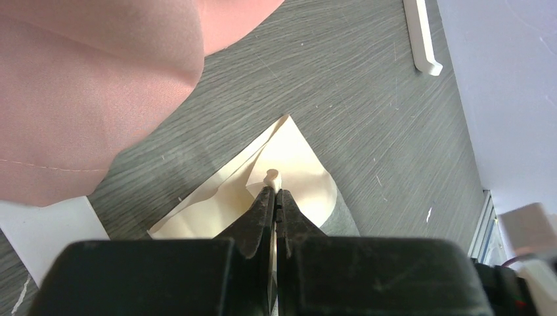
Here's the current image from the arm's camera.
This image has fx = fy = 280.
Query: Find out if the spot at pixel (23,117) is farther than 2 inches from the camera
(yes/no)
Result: Yes.
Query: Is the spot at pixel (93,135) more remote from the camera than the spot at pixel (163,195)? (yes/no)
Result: No.
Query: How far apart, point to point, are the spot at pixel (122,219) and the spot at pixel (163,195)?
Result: 1.0 inches.
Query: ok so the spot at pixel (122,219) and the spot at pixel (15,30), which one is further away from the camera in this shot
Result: The spot at pixel (122,219).
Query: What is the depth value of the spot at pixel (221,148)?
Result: 7.7 inches.
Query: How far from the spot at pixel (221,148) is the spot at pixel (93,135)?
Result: 3.6 inches.
